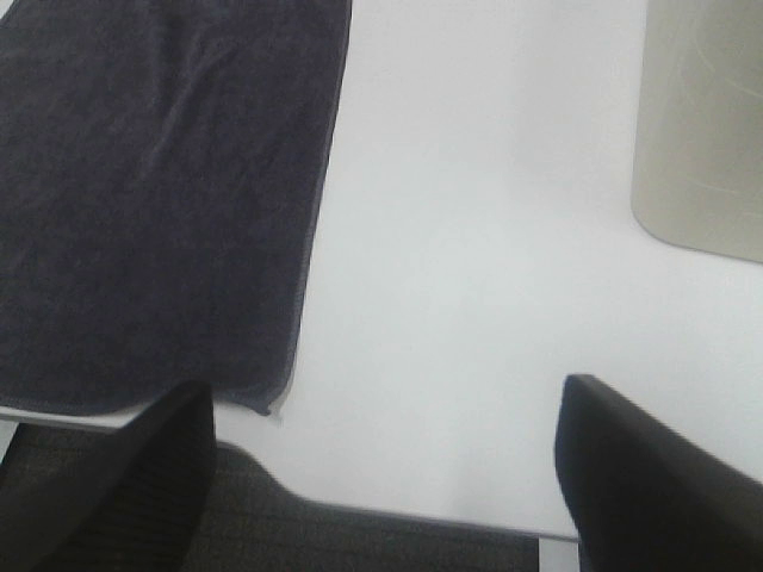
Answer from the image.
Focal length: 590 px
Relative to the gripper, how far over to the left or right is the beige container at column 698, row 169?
right 174 mm
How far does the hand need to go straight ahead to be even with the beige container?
214 mm
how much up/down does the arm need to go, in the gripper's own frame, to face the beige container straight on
up 5 mm
